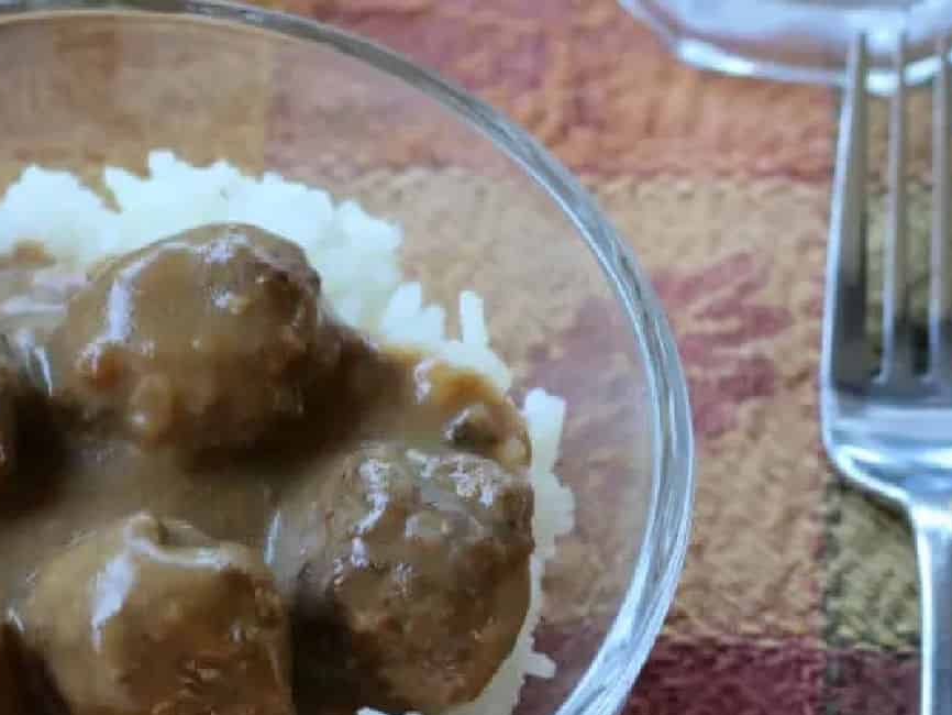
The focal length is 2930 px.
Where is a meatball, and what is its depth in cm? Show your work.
Pixel: (196, 340)
Opposite edges: (52, 369), (333, 327)
Size in the image = sqrt((333 - 52)**2 + (369 - 327)**2) = 284 px
Actual size ~ 3.4 cm
Distance from the camera = focal length * actual size / size in the image = 2930 * 3.4 / 284 = 35.1 cm
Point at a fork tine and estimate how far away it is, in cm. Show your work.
Pixel: (849, 240)
Opposite edges: (841, 381), (855, 40)
Size in the image = sqrt((855 - 841)**2 + (381 - 40)**2) = 341 px
Actual size ~ 4.9 cm
Distance from the camera = focal length * actual size / size in the image = 2930 * 4.9 / 341 = 42.1 cm
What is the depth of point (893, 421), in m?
0.407
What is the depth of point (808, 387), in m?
0.417
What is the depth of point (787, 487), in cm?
40.8
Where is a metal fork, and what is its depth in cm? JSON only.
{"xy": [928, 476], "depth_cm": 40.1}
